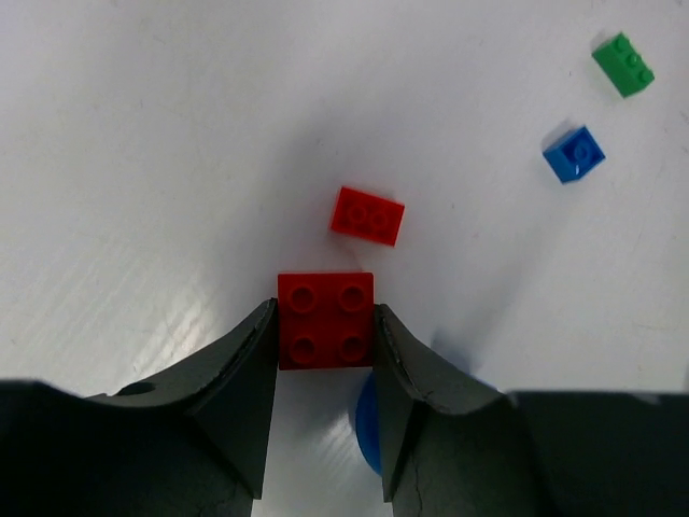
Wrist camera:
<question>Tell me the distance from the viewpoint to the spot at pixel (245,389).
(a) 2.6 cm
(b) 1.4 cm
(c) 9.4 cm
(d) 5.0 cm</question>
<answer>(c)</answer>
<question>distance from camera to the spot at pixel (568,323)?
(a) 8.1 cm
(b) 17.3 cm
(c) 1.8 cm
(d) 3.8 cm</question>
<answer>(b)</answer>
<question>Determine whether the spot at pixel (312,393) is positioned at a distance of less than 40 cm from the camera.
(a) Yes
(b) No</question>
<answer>(a)</answer>
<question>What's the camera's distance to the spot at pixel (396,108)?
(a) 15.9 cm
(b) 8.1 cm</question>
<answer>(a)</answer>
